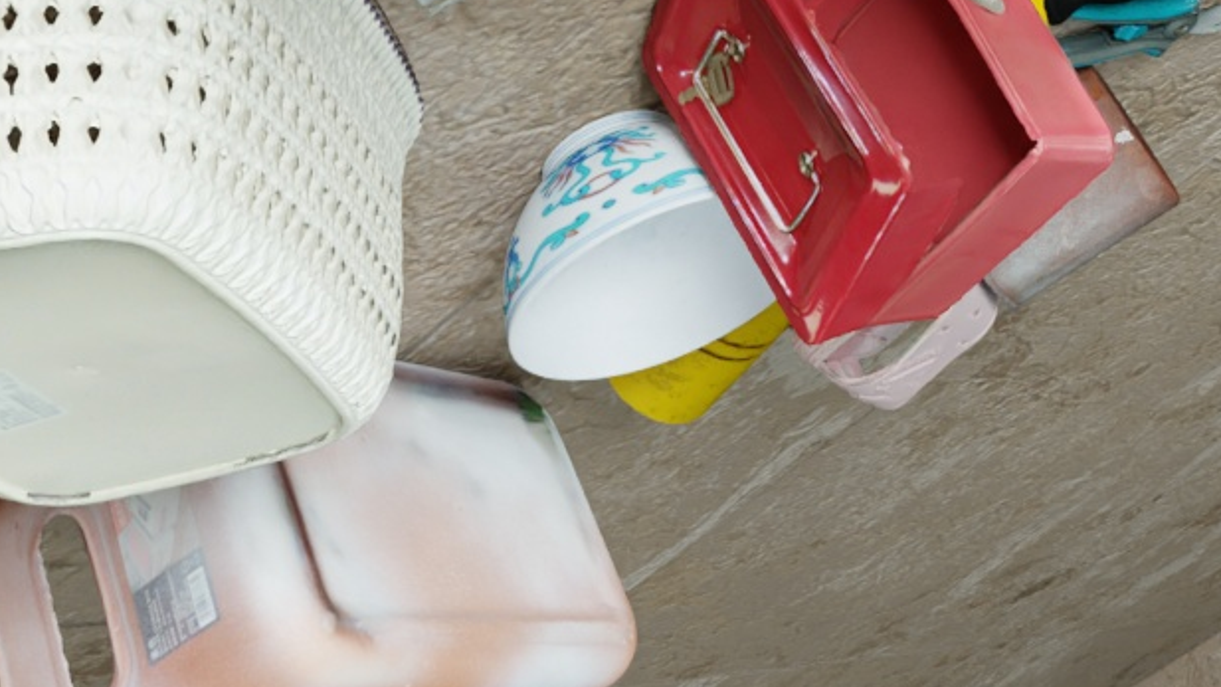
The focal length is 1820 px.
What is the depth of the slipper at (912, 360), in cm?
95.5
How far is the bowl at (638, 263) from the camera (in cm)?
79.8
